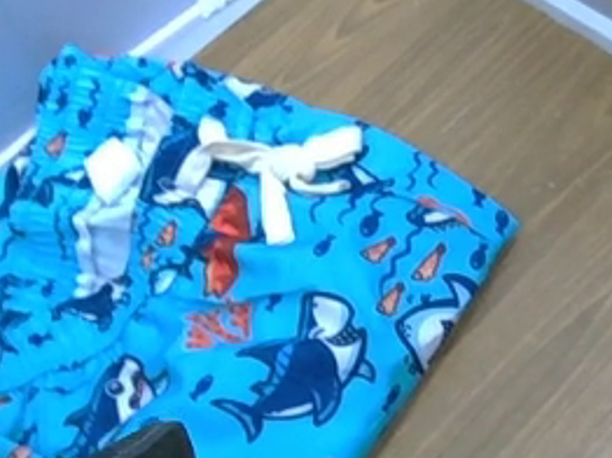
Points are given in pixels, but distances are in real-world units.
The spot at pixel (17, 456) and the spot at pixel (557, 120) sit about 32.4 centimeters from each other.
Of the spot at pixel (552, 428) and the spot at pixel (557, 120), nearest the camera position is the spot at pixel (552, 428).
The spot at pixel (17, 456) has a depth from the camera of 42.9 centimeters.
